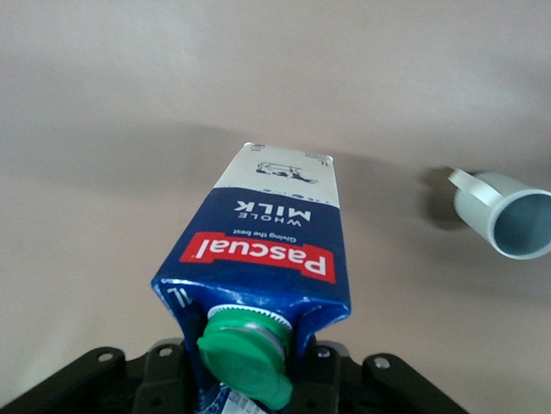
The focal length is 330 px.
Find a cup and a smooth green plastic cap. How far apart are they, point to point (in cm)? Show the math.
Cup: at (517, 209), depth ≈ 42.7 cm
Smooth green plastic cap: at (244, 344), depth ≈ 10.2 cm
Offset in the image plane ≈ 32.3 cm
Depth offset = 42.7 - 10.2 = 32.5 cm
Distance = √(offset in the image plane² + depth offset²) = √(32.3² + 32.5²) = 45.8 cm
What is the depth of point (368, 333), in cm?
54.7
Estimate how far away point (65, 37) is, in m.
0.416
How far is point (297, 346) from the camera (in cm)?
11.1
